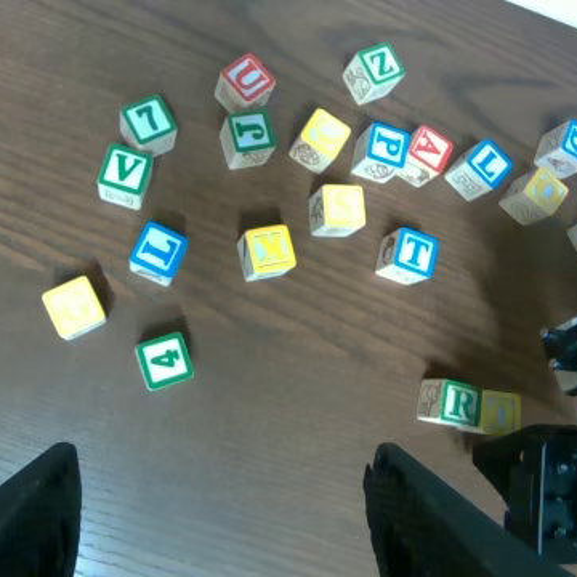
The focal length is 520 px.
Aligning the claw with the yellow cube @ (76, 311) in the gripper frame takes 8.9 cm left and 8.3 cm down.
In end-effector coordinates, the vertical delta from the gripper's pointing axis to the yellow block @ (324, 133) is 0.8 cm up.
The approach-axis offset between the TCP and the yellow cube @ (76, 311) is 21.4 cm.
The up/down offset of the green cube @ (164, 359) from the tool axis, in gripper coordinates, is 11.2 cm down.
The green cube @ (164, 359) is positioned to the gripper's left.
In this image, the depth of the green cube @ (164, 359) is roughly 32.9 cm.
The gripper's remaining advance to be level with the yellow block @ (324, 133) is 31.5 cm.
